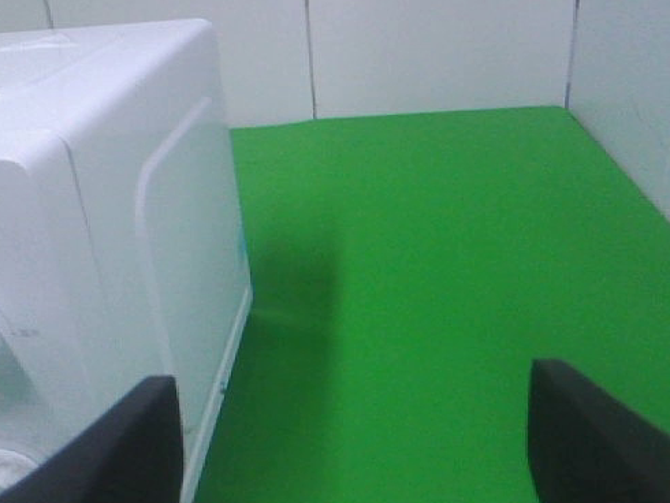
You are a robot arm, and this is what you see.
- How far off is the white tiled wall at (438, 14) from whoever took this picture? Measure in cm. Leave out the unit.
= 91.1
- depth from camera for the spot at (235, 220)
Measure in cm. Leave out the unit.
= 52.8
- what is distance of the spot at (620, 3) to the camera
Measure in cm. Leave out the unit.
= 76.0
